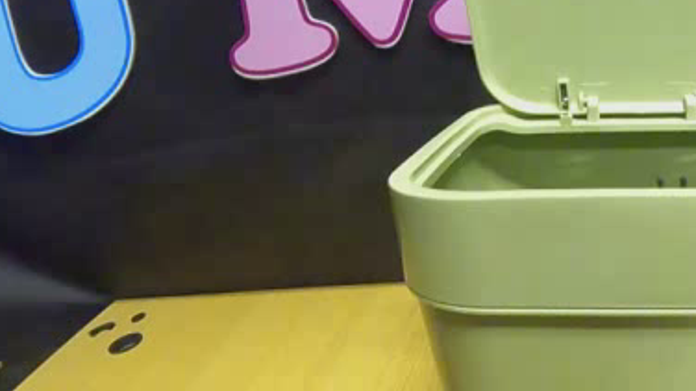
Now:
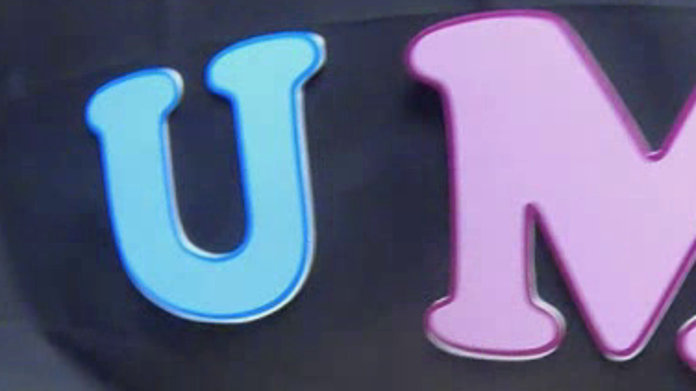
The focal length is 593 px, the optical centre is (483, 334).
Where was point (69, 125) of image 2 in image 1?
out of view
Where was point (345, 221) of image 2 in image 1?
[157, 14]
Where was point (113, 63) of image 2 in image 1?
out of view
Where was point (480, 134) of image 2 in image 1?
out of view
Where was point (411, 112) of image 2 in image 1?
out of view
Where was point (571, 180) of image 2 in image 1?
out of view
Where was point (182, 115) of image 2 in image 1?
out of view
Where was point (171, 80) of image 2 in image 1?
out of view
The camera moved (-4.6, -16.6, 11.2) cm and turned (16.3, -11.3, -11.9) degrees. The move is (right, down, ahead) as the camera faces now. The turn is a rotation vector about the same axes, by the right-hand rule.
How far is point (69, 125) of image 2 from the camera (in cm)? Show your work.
Match in image 1: out of view, so can't triangulate
Estimated depth: about 50.9 cm
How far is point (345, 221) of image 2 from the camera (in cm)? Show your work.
Match in image 1: (157, 14)
Lens distortion: too large to triangulate
Estimated depth: about 48.7 cm
